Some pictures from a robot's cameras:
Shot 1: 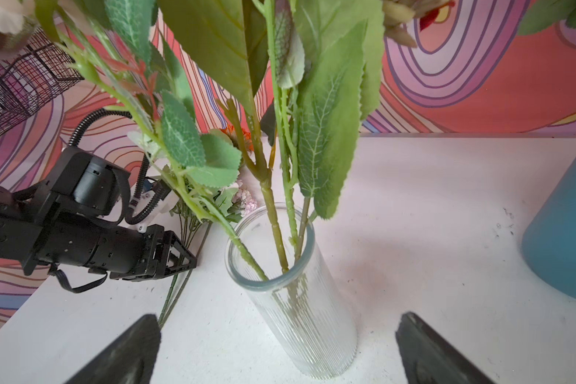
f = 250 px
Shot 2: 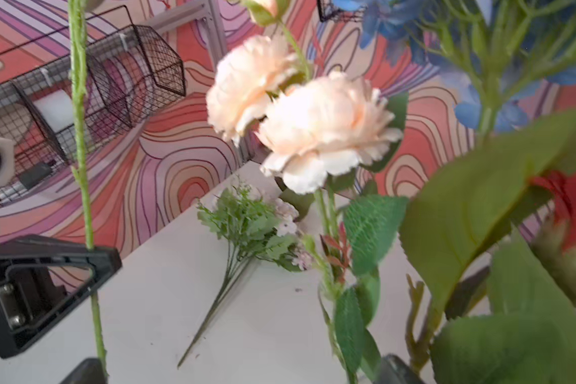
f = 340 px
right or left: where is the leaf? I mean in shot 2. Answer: Right
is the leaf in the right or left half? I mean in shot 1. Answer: Left
